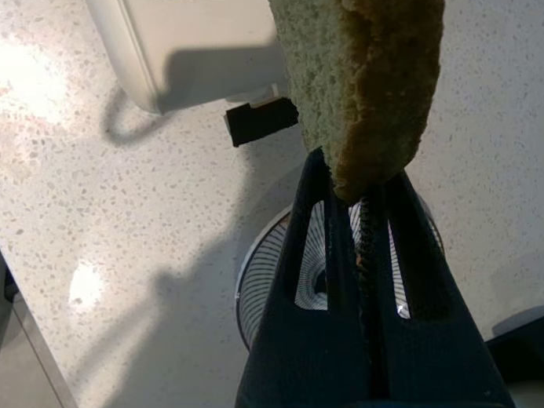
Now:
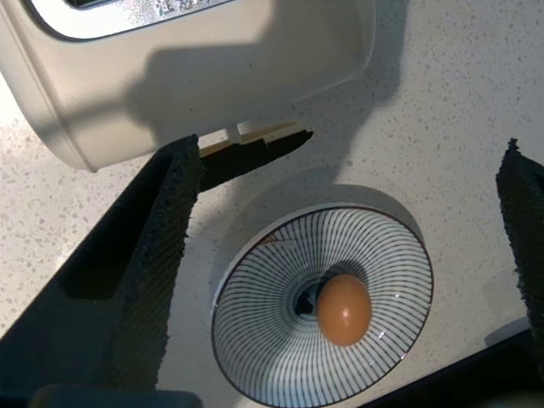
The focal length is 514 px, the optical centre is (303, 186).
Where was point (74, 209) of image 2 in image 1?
[114, 181]
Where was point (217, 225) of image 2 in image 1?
[243, 203]
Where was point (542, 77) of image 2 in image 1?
out of view
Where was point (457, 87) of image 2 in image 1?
[468, 81]
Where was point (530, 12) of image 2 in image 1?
[536, 14]
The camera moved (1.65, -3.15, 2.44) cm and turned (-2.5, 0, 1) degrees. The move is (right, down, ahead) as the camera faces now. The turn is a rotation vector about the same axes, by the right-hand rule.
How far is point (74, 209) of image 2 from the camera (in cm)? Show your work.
Match in image 1: (114, 181)
Lens distortion: small
With the camera's turn undone = (114, 181) rotated by (2.5, 0, -1) degrees = (114, 162)
Disparity in y = 162 - 209 = -47 px
Pixels from centre = 162 - 186 = -24 px
Depth = (focal length * move down - pixels from centre * move ahead) / disparity = (514 * (-3.15) - (-24) * 2.44) / (-47) = (-1619.1 - (-58.56)) / (-47) = -1560.54 / (-47) = 33.2 cm
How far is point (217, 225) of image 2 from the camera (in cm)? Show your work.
Match in image 1: (243, 203)
Lens distortion: small
With the camera's turn undone = (243, 203) rotated by (2.5, 0, -1) degrees = (243, 182)
Disparity in y = 182 - 225 = -43 px
Pixels from centre = 182 - 186 = -4 px
Depth = (focal length * move down - pixels from centre * move ahead) / disparity = (514 * (-3.15) - (-4) * 2.44) / (-43) = (-1619.1 - (-9.76)) / (-43) = -1609.34 / (-43) = 37.4 cm
